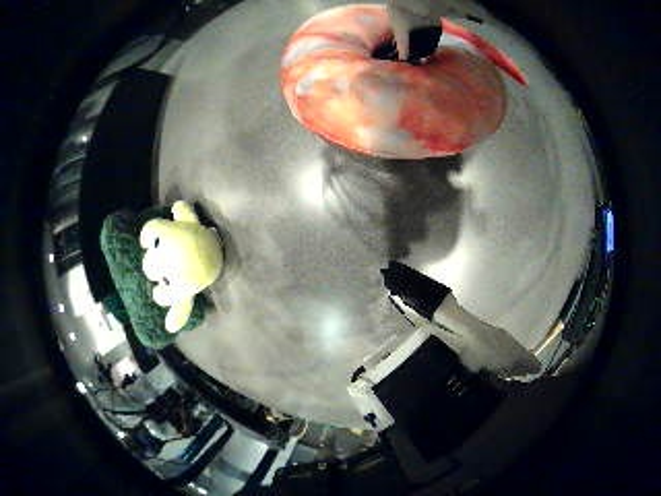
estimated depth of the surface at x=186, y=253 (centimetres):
8.1
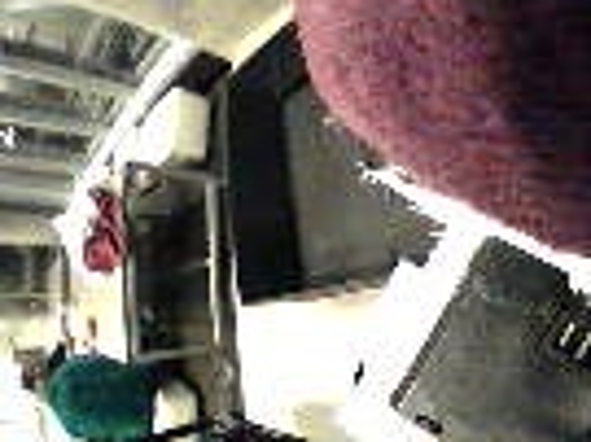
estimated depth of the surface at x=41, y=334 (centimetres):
461.7
